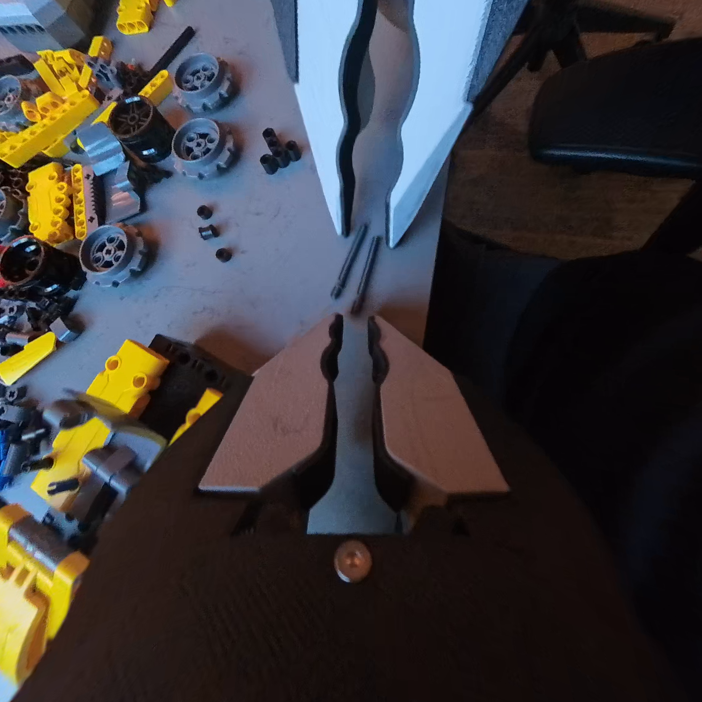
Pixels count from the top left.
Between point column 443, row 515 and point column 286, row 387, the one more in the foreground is point column 443, row 515.
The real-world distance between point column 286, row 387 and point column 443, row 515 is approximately 53 mm.
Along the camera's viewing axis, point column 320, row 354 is 105 mm out.
